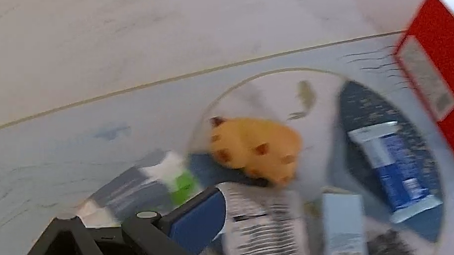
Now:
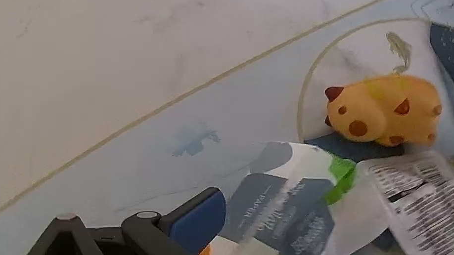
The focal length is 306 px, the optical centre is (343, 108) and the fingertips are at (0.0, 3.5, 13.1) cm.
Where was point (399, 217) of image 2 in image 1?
[234, 235]
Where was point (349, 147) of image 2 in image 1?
[217, 168]
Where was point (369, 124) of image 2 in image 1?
[234, 155]
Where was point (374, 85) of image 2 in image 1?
[248, 125]
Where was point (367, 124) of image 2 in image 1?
[232, 154]
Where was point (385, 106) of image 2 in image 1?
[246, 144]
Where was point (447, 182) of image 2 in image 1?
[287, 220]
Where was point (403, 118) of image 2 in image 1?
[259, 157]
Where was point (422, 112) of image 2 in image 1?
[277, 157]
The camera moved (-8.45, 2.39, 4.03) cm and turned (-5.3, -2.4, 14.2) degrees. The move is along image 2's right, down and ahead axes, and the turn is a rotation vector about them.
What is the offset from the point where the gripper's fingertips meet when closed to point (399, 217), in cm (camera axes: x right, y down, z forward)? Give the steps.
In image 1: (234, 235)
Lens distortion: too large to triangulate
Depth by eye ≈ 17.2 cm
Right of the camera ≈ 3.4 cm
Down from the camera ≈ 6.5 cm
From the fingertips = (right, down, depth) − fingertips = (3.4, 6.5, 17.2) − (0.0, 3.5, 13.1) = (3.4, 3.0, 4.1) cm
Would closing now pinch that exact spot? no
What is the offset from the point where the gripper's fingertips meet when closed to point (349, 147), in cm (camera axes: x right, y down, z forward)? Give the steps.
In image 1: (217, 168)
Lens distortion: too large to triangulate
Depth by eye ≈ 21.0 cm
Right of the camera = (x − centre x) × depth / focal length = (349 − 343) × 21.0 / 306 = 0.4 cm
Down from the camera = (y − centre y) × depth / focal length = (147 − 108) × 21.0 / 306 = 2.7 cm
From the fingertips = (right, down, depth) − fingertips = (0.4, 2.7, 21.0) − (0.0, 3.5, 13.1) = (0.4, -0.8, 7.9) cm
Would closing now pinch that exact spot? no
